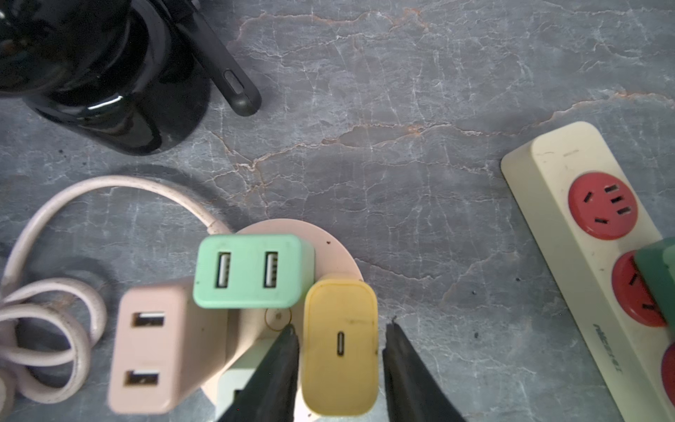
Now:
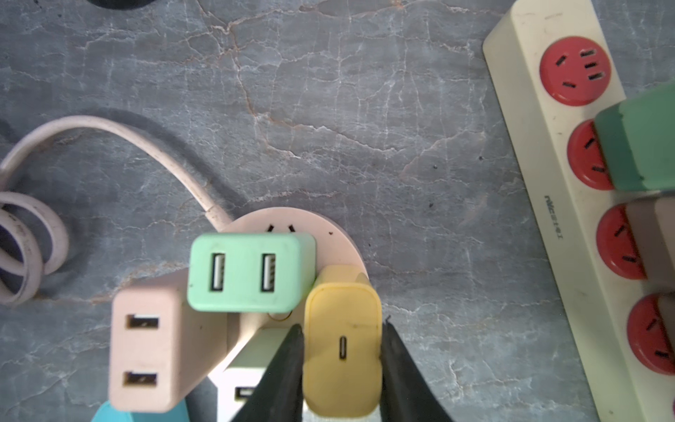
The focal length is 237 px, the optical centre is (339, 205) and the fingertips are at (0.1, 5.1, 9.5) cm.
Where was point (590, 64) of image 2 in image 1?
[616, 199]
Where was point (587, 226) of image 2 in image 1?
[651, 368]
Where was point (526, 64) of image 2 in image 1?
[555, 201]
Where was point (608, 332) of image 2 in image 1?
out of view
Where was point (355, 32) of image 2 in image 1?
[378, 160]
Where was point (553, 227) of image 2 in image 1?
[609, 358]
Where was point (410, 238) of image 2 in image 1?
[459, 375]
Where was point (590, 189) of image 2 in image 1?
[643, 327]
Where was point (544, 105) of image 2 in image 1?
[580, 240]
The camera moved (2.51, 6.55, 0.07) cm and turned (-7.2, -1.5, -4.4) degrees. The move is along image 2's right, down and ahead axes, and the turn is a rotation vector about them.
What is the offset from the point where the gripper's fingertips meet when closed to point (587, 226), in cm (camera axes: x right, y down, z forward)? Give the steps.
In image 1: (651, 368)
Lens distortion: small
Corrected for the turn = (651, 368) rotated by (7.2, 1.5, 4.4) degrees = (630, 354)
Disparity in y = 354 - 226 = 128 px
Pixels from centre = 354 - 205 = 149 px
Depth = (focal length * move down - pixels from centre * move ahead) / disparity = (237 * 6.55 - 149 * 0.07) / 128 = (1552.35 - 10.43) / 128 = 1541.92 / 128 = 12.0 cm
Right of the camera ≈ 12.7 cm
Down from the camera ≈ 1.0 cm
From the fingertips = (right, down, depth) - fingertips = (12.7, 1.0, 12.0) - (0.1, 5.1, 9.5) = (12.6, -4.1, 2.5) cm
Would the fingertips close on that exact spot? no
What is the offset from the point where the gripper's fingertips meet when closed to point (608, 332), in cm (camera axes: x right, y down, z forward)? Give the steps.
In image 1: out of view, so can't triangulate
Estimated depth ≈ 12.9 cm
Right of the camera ≈ 14.7 cm
Down from the camera ≈ 6.5 cm
From the fingertips = (right, down, depth) - fingertips = (14.7, 6.5, 12.9) - (0.1, 5.1, 9.5) = (14.6, 1.4, 3.4) cm
Would the fingertips close on that exact spot? no
